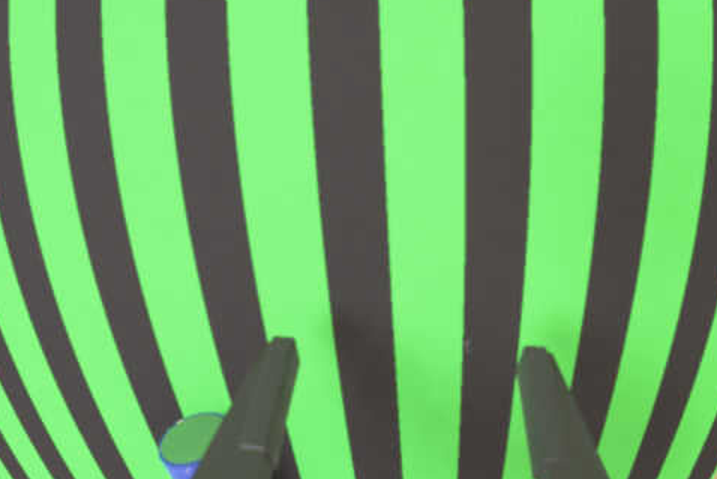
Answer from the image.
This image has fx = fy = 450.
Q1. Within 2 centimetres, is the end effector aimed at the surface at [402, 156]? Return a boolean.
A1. false

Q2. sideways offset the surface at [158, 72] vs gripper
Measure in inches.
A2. 2.5 inches left

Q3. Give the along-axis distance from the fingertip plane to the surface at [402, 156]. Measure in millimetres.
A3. roughly 31 millimetres

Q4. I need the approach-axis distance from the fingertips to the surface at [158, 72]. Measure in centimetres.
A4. roughly 3.4 centimetres

